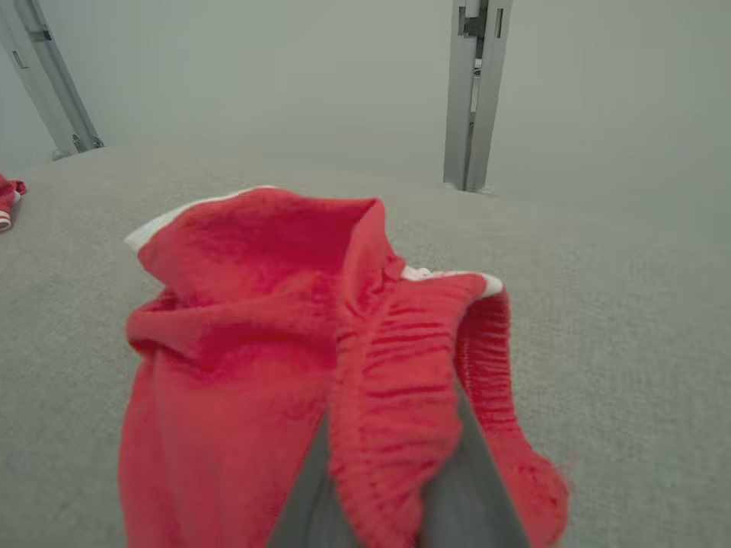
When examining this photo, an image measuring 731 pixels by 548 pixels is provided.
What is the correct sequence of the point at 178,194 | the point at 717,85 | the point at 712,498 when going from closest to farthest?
the point at 712,498
the point at 178,194
the point at 717,85

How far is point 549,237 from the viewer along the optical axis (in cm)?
28.6

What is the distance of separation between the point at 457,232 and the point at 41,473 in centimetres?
27.9

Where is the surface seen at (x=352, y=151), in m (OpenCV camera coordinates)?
(-0.024, -0.234, 0.717)

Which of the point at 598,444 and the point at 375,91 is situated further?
the point at 375,91

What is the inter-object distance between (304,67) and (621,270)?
0.613 meters

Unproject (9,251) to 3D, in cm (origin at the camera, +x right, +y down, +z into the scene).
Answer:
(-29.5, -1.9, 31.6)

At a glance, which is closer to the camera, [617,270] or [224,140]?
[617,270]

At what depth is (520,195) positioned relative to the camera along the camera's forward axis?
622mm

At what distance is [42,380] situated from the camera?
0.690ft

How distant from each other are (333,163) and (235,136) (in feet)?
0.778

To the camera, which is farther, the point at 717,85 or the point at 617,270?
the point at 717,85

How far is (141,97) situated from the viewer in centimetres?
86.3

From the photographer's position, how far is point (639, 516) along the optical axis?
5.32 inches

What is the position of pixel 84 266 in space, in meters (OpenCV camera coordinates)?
(-0.209, -0.005, 0.287)

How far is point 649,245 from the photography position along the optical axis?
0.274 m

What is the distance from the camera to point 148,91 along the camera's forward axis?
2.761 feet

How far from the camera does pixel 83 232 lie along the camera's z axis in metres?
0.328

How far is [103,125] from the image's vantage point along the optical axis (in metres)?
0.976

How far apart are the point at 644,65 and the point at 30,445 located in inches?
26.59

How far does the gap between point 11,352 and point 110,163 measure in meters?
0.318

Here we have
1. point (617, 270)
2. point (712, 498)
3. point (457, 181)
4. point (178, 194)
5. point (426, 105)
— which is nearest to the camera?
point (712, 498)

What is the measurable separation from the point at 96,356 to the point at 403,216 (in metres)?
0.229
